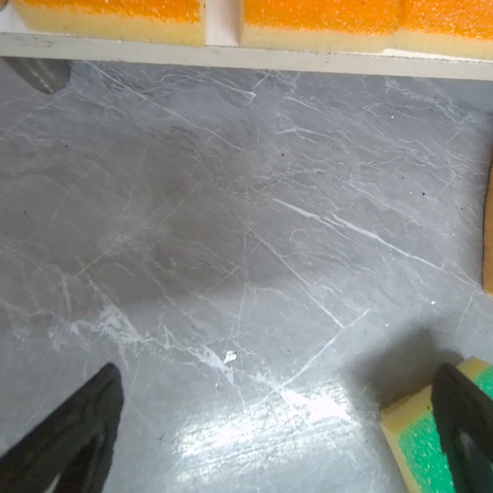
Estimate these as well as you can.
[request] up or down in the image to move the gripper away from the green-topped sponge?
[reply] up
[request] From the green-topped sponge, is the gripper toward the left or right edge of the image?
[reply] left
